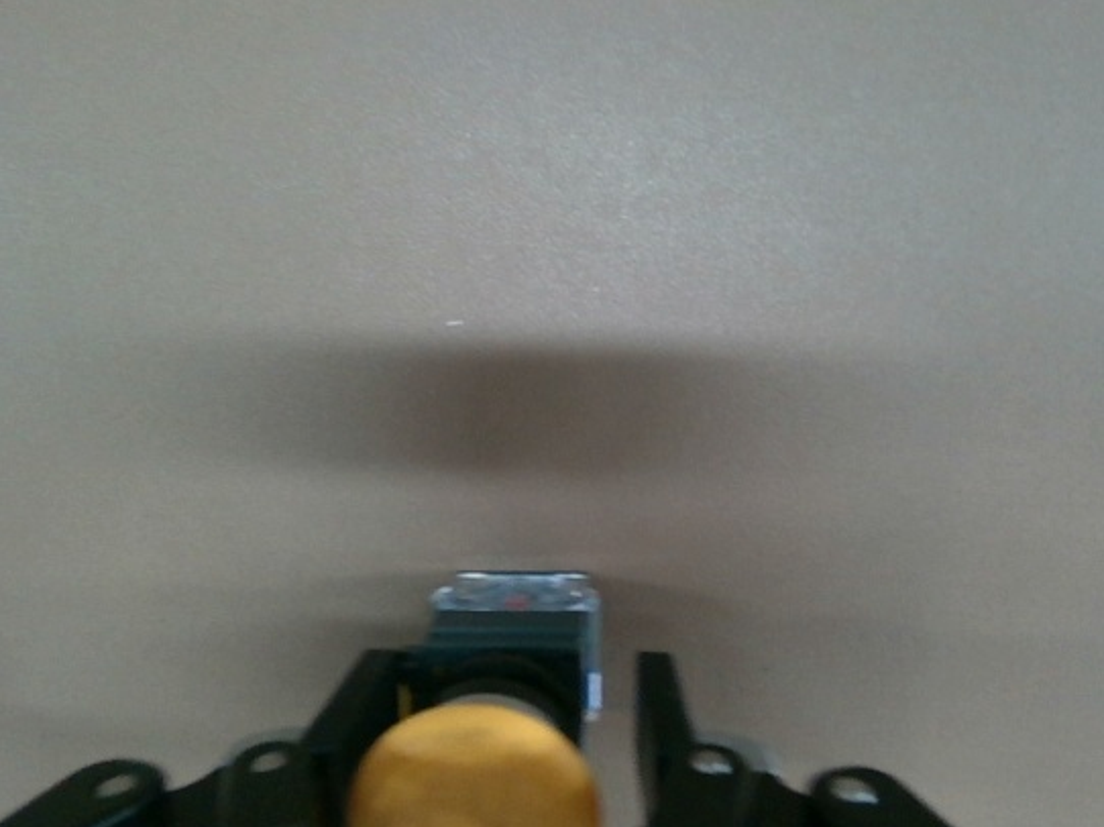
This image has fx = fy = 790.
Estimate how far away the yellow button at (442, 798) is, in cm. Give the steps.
Physical size ≈ 3.7 cm
Edges: (351, 798), (599, 798)
Apparent size = 599 − 351 = 248 px
Depth = focal length × physical size / apparent size = 790 × 3.7 / 248 = 11.8 cm
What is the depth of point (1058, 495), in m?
0.187
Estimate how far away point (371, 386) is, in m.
0.185
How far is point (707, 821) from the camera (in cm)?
10.1
